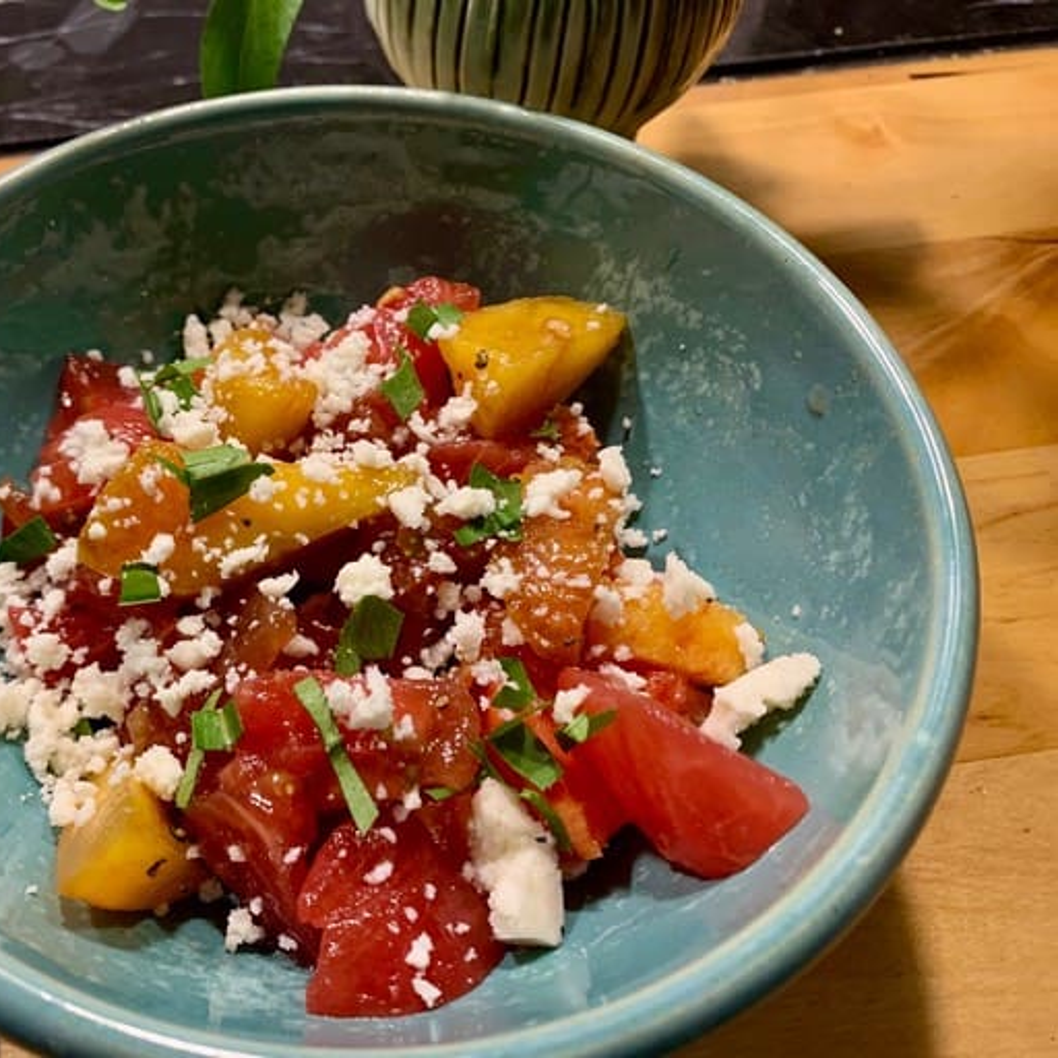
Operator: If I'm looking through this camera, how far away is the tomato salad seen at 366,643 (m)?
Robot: Close to 0.298 m.
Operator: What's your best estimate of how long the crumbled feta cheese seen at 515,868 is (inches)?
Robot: I'd guess 0.9 in.
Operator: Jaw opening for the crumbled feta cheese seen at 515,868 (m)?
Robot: Close to 0.011 m.
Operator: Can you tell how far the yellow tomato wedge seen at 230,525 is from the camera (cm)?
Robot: 29.9 cm.
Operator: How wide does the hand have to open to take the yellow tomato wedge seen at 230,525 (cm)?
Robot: Around 2.1 cm across.
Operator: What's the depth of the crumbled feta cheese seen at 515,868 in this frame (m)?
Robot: About 0.277 m from the camera.
